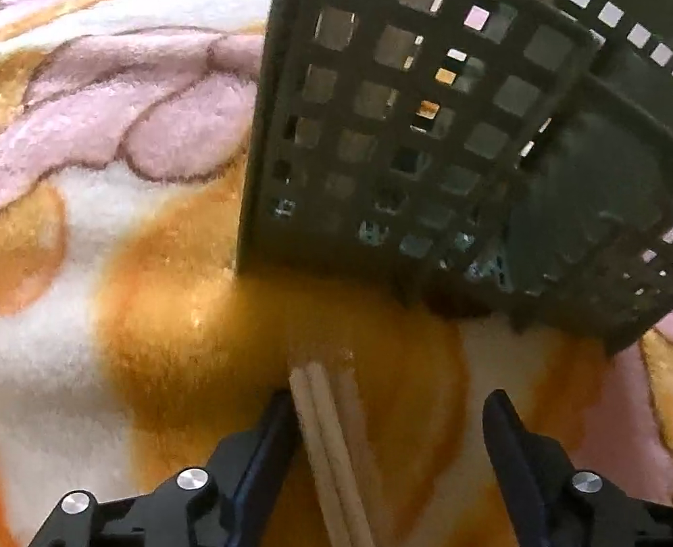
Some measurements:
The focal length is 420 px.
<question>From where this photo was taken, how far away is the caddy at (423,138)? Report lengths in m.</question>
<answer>0.095 m.</answer>
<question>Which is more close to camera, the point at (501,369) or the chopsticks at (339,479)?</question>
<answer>The chopsticks at (339,479).</answer>
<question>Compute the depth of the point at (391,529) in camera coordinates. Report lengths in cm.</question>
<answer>10.1 cm.</answer>
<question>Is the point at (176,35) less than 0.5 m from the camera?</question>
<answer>Yep.</answer>
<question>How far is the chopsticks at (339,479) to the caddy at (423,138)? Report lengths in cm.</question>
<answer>9.0 cm.</answer>
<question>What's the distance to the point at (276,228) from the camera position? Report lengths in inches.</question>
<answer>4.9 in.</answer>
